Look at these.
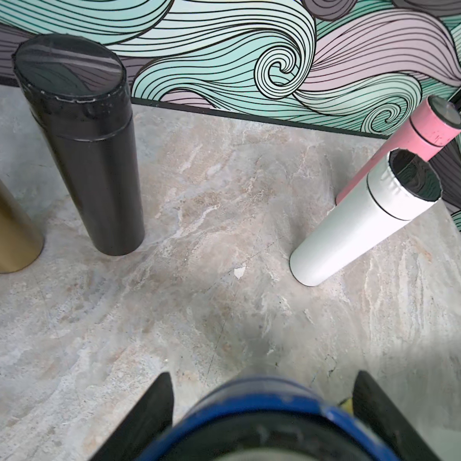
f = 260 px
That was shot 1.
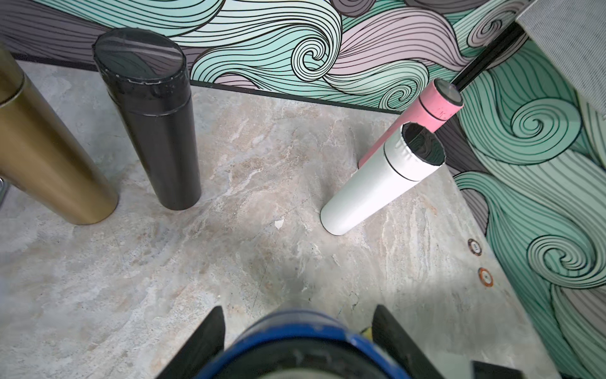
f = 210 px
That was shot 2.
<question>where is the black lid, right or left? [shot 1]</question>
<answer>left</answer>
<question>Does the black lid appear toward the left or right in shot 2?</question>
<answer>left</answer>
